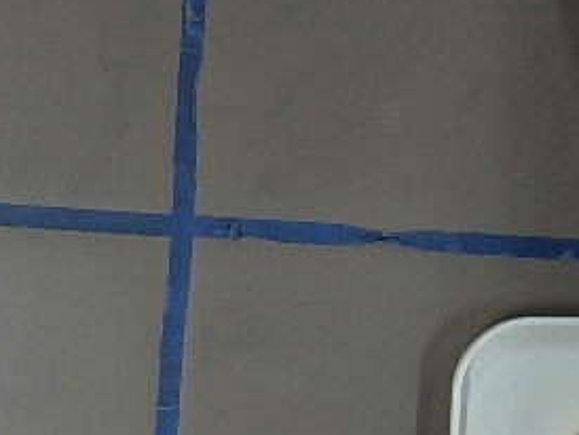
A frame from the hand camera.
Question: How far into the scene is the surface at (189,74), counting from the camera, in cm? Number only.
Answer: 43.3

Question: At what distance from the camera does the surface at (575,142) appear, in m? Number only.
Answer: 0.459

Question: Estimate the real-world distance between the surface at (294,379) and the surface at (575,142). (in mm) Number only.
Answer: 164

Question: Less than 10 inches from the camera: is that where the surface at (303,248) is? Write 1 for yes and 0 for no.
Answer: 0

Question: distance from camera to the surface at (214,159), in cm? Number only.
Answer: 43.7

